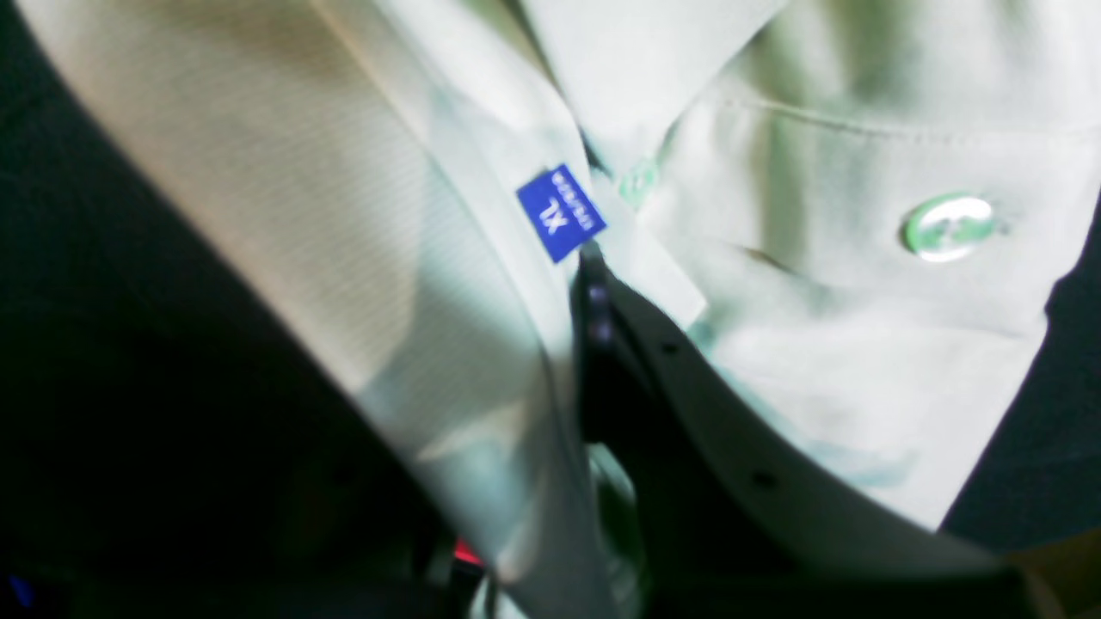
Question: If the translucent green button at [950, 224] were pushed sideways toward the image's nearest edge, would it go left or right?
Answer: right

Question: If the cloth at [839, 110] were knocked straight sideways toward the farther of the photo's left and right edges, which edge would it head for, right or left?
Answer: left

